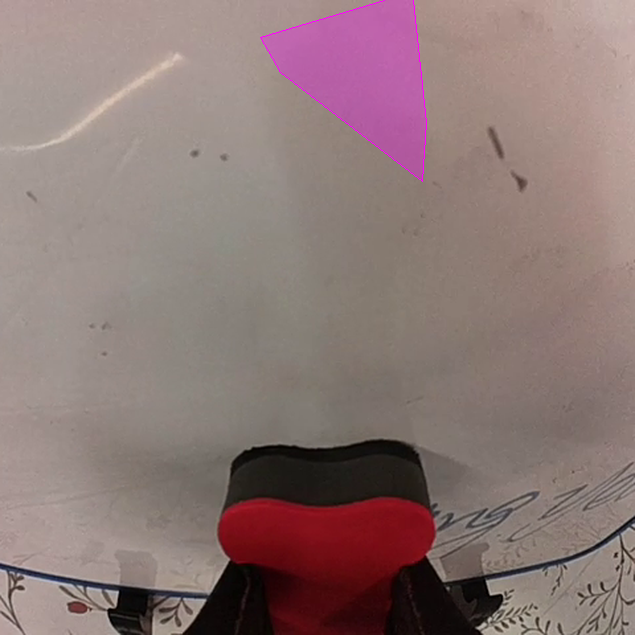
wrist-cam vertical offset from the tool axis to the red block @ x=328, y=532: 2.5 centimetres up
